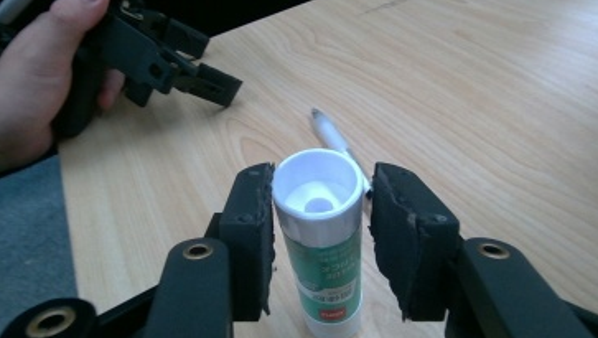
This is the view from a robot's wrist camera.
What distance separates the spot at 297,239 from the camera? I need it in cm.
Around 9.1 centimeters
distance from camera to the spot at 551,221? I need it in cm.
Around 18.6 centimeters
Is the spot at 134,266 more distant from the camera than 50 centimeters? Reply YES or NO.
NO
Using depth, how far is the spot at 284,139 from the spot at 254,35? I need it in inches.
Around 6.7 inches
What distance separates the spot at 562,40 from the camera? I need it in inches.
Around 11.8 inches
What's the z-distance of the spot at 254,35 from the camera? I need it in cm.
Around 37.4 centimeters
